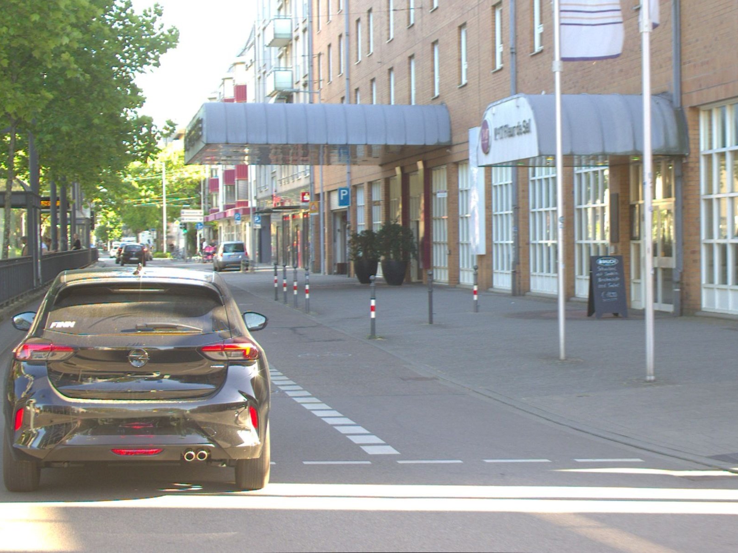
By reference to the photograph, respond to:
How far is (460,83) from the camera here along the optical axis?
48465 mm

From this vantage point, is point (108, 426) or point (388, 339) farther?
point (388, 339)

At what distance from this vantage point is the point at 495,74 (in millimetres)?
43829

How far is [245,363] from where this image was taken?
955 cm

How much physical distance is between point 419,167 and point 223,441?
4620 centimetres

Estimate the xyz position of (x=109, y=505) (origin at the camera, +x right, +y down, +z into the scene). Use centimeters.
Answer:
(-156, 137, 951)

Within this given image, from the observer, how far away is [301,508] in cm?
952

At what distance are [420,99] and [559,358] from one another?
34.8 m

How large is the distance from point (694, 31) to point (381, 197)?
3494 centimetres

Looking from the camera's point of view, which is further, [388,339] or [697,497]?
[388,339]

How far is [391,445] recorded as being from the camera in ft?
41.4

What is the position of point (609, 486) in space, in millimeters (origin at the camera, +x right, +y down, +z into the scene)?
(1620, 1406, 10633)

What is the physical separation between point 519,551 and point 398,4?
2041 inches

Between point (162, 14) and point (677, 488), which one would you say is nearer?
point (677, 488)

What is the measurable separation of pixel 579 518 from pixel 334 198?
6945 cm

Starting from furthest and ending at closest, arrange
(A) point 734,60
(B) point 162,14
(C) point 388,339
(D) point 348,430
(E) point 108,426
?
(B) point 162,14 → (A) point 734,60 → (C) point 388,339 → (D) point 348,430 → (E) point 108,426

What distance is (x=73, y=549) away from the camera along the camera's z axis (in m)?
8.22

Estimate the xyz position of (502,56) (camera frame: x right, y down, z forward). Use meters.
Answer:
(3.66, -5.97, 43.06)

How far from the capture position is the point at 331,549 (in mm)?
8206

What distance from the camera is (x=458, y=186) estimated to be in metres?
50.2

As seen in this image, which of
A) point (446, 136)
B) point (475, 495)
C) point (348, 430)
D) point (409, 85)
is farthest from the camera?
point (409, 85)

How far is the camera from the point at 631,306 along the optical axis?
95.0 feet

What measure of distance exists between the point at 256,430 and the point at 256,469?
33cm
